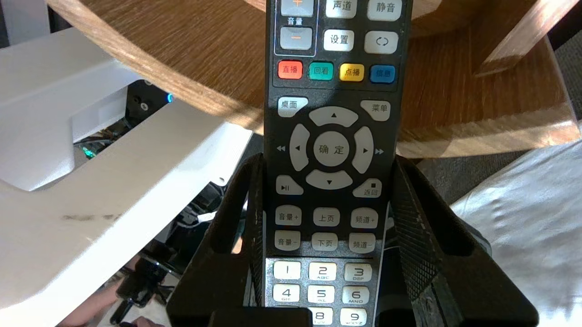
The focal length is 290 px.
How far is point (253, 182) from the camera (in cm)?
9.8
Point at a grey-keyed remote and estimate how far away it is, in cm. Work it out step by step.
Pixel: (332, 91)
Endpoints: (263, 158), (391, 164)
Span in the image = √((391 − 263)² + (164 − 158)²) = 128 px
True span ≈ 4.5 cm
Depth = focal length × true span / span in the image = 290 × 4.5 / 128 = 10.2 cm
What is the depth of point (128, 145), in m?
0.207
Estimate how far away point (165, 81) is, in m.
0.176
